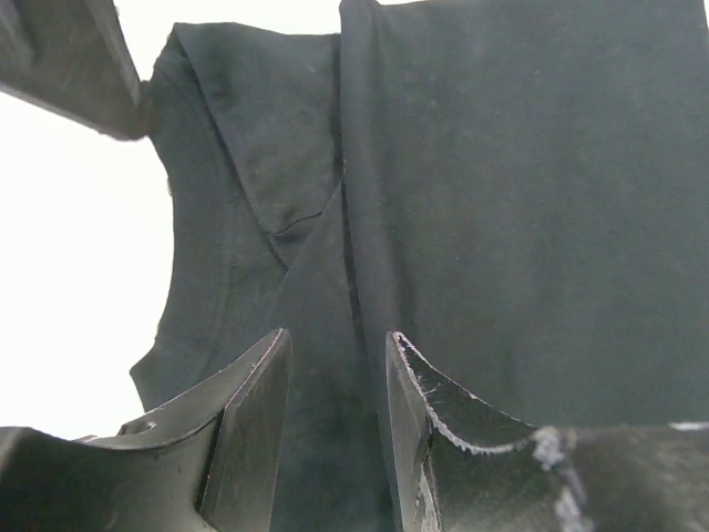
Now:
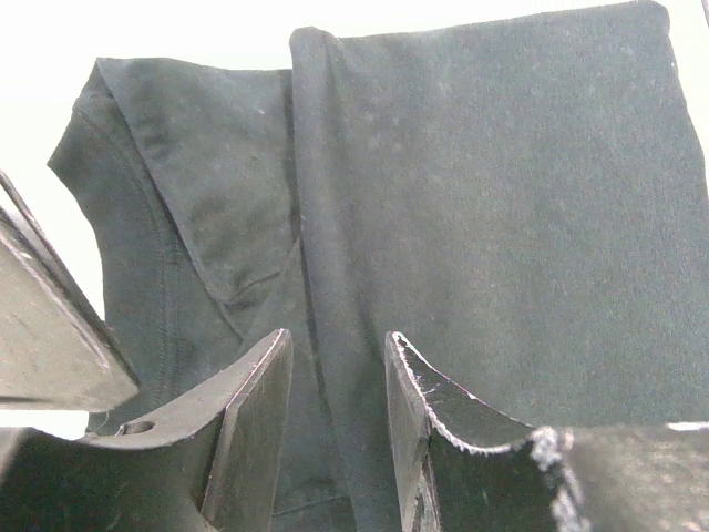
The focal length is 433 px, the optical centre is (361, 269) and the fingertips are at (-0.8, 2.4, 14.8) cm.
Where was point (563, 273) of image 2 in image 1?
[581, 220]
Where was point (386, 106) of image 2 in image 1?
[423, 67]
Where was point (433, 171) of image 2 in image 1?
[464, 125]
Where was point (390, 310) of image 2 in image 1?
[419, 249]
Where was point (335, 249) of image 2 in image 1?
[372, 192]
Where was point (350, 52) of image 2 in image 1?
[393, 18]
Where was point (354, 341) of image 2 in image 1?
[387, 273]
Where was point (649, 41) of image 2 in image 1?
[679, 4]
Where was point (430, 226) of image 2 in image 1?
[458, 175]
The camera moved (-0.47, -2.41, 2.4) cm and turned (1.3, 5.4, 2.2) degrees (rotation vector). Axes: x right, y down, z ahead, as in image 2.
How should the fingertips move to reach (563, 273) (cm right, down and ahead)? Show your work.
Same point in image 1: (581, 220)
Lens distortion: small
With the camera's turn undone = (581, 220) rotated by (-1.3, -5.4, -2.2) degrees = (530, 224)
Parallax in y = 224 - 273 = -49 px
Pixels from centre = 224 - 269 = -45 px
Depth = (focal length · move down - pixels from centre · move ahead) / parallax = (433 · (-2.41) - (-45) · 2.4) / (-49) = (-1043.53 - (-108)) / (-49) = -935.53 / (-49) = 19.1 cm
Right of the camera = (x - centre x) · depth / focal length = (563 - 361) · 19.1 / 433 = 8.9 cm
Down from the camera = (y - centre y) · depth / focal length = (273 - 269) · 19.1 / 433 = 0.2 cm
From the fingertips = (right, down, depth) - fingertips = (8.9, 0.2, 19.1) - (-0.8, 2.4, 14.8) = (9.7, -2.2, 4.3) cm
Between the fingers? no
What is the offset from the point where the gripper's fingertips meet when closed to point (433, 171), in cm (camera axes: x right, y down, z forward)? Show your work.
Same point in image 1: (464, 125)
Lens distortion: small
With the camera's turn undone = (464, 125) rotated by (-1.3, -5.4, -2.2) degrees = (416, 135)
Parallax in y = 135 - 171 = -36 px
Pixels from centre = 135 - 269 = -134 px
Depth = (focal length · move down - pixels from centre · move ahead) / parallax = (433 · (-2.41) - (-134) · 2.4) / (-36) = (-1043.53 - (-321.6)) / (-36) = -721.93 / (-36) = 20.1 cm
Right of the camera = (x - centre x) · depth / focal length = (433 - 361) · 20.1 / 433 = 3.3 cm
Down from the camera = (y - centre y) · depth / focal length = (171 - 269) · 20.1 / 433 = -4.5 cm
From the fingertips = (right, down, depth) - fingertips = (3.3, -4.5, 20.1) - (-0.8, 2.4, 14.8) = (4.1, -6.9, 5.3) cm
Between the fingers? no
